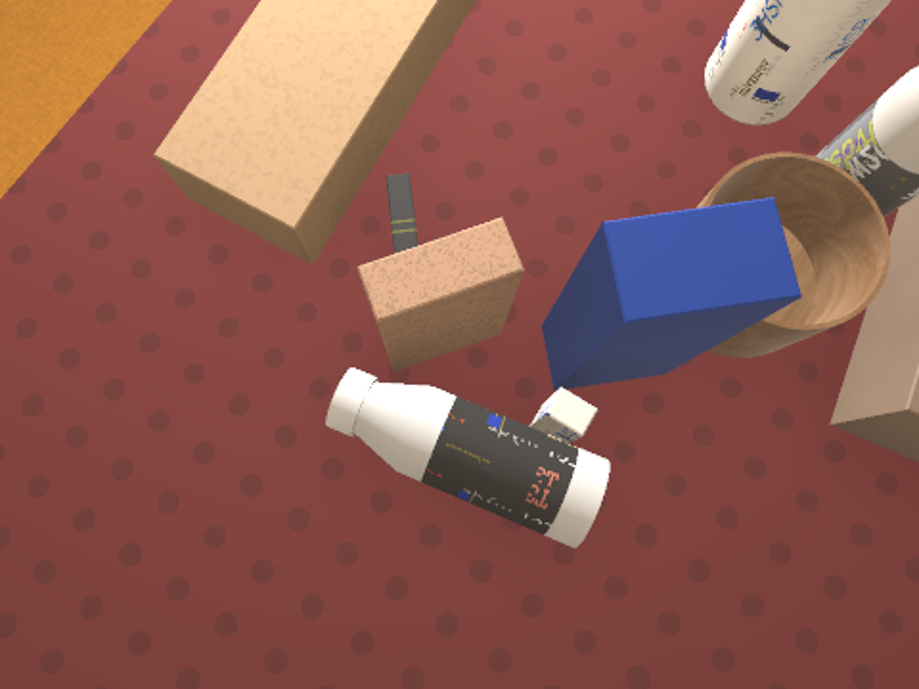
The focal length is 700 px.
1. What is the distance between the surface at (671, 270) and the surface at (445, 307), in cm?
8.6
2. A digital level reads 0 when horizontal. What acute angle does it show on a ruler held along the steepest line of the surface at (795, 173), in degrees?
90
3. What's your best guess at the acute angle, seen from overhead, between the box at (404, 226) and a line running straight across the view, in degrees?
83
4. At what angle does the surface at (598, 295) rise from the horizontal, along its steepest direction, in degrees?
90
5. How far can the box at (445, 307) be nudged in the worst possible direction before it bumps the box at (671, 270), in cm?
2.2
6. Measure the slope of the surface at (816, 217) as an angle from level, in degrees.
89
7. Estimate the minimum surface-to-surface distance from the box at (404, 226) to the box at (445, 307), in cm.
1.9
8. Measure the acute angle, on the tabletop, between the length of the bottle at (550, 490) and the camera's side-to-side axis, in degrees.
23
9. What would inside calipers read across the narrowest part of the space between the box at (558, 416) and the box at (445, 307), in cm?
4.1
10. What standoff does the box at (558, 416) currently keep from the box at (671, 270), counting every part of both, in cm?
0.8
